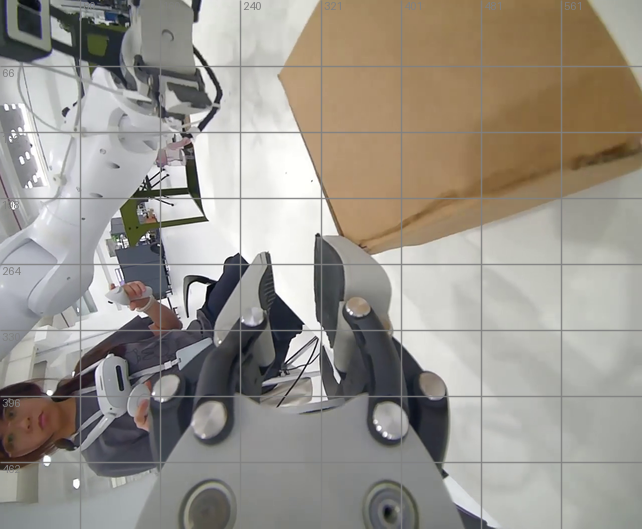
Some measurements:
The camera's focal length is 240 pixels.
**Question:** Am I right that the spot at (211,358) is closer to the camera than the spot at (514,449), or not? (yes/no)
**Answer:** yes

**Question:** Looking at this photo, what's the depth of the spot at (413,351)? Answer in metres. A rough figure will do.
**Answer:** 0.18 m

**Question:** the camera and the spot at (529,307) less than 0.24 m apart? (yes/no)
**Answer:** yes

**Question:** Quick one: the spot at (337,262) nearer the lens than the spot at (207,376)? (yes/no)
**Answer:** no

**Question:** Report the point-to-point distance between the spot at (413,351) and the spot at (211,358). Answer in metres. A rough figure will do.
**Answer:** 0.16 m

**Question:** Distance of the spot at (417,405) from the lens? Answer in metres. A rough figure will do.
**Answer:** 0.06 m

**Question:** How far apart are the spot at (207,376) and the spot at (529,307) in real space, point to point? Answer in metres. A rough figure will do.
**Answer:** 0.15 m

